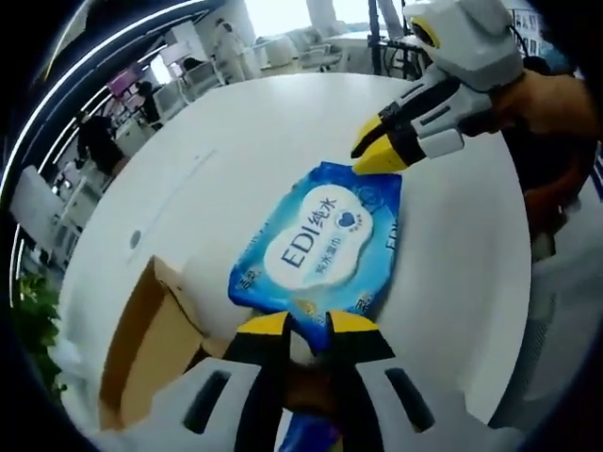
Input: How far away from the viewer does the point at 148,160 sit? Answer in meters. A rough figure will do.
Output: 0.46 m
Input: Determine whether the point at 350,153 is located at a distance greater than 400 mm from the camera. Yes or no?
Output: No
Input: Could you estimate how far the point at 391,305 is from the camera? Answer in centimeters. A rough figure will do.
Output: 16 cm
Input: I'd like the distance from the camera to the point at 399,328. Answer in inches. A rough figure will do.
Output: 6 in
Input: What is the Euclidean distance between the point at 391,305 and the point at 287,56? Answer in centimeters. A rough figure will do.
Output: 479 cm
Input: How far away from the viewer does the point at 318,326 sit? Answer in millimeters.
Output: 124 mm
